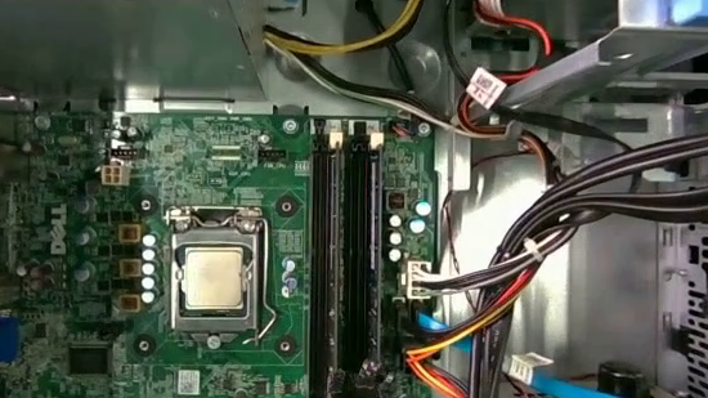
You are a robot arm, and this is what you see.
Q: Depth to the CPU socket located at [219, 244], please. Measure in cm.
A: About 26.9 cm from the camera.
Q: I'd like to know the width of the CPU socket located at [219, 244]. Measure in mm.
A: My estimate is 49 mm.
